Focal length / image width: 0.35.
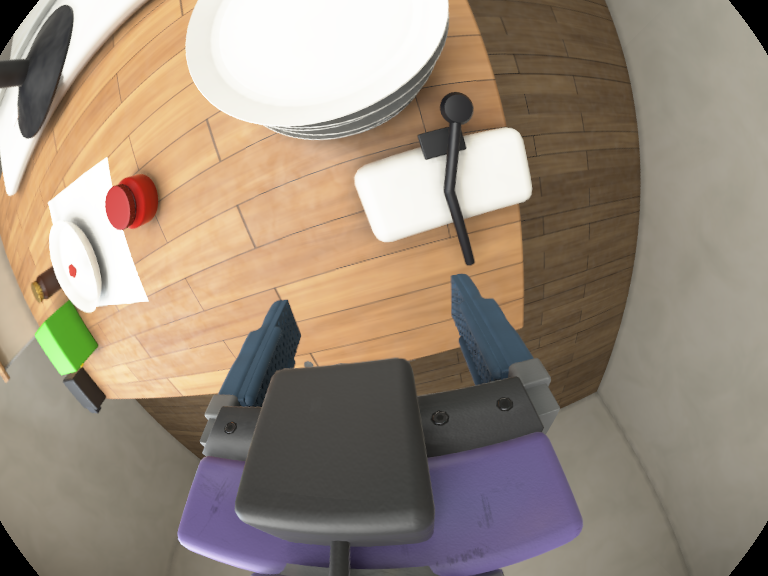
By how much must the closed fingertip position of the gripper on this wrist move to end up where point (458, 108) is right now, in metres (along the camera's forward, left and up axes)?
(0.107, -0.096, 0.225)

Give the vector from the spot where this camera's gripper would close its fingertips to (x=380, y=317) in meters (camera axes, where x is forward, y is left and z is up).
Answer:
(0.338, -0.001, -0.043)

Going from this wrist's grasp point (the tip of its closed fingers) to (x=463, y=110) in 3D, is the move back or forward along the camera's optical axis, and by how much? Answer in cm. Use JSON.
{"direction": "forward", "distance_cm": 10.8}

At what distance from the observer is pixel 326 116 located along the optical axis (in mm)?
191

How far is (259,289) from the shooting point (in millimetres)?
457

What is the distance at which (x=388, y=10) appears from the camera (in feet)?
0.506

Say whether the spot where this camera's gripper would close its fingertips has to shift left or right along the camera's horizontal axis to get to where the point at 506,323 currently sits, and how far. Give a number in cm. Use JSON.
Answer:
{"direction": "right", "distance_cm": 5.9}

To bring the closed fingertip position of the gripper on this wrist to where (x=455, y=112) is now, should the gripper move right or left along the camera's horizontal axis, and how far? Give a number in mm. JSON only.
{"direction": "right", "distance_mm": 93}

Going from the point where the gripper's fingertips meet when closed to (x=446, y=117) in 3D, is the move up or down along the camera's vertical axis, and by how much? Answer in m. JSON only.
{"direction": "up", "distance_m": 0.216}

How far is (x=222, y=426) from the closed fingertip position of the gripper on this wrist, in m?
0.106

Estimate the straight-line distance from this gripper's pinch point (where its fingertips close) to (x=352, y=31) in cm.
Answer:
24.4

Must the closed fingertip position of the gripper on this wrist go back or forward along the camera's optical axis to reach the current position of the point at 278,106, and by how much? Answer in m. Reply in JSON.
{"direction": "forward", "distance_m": 0.036}

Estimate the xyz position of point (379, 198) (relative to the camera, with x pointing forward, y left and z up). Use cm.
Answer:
(34.9, 0.6, 12.0)

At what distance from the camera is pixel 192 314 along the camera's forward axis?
0.479 m

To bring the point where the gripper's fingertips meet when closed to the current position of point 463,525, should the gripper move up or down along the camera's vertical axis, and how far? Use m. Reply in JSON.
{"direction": "down", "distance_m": 0.035}

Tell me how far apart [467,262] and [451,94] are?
239mm

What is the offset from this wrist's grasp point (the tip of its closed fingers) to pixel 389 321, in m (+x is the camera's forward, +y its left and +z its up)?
(0.343, -0.018, -0.051)

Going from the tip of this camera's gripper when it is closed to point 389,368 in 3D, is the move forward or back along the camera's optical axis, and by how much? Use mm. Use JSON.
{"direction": "back", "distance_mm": 105}
